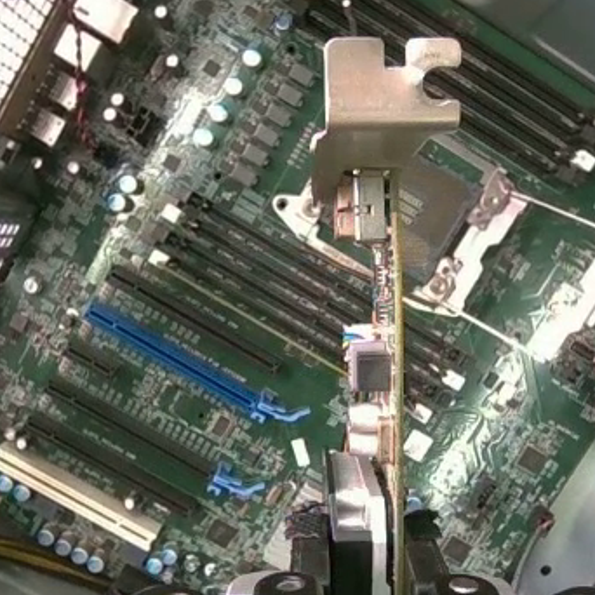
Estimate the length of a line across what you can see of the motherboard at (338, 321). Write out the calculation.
Real span: about 29.8 cm
Opposite edges: (34, 145), (578, 461)
Span in the image = sqrt((578 - 34)^2 + (461 - 145)^2) = 629 px
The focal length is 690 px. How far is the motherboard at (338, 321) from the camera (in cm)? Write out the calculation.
Distance = focal length * real span / span in the image = 690 * 29.8 / 629 = 32.7 cm
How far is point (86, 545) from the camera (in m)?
0.335
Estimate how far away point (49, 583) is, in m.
0.324
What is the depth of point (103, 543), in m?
0.336
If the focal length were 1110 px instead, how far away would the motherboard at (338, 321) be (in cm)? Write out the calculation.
Distance = focal length * real span / span in the image = 1110 * 29.8 / 629 = 52.6 cm
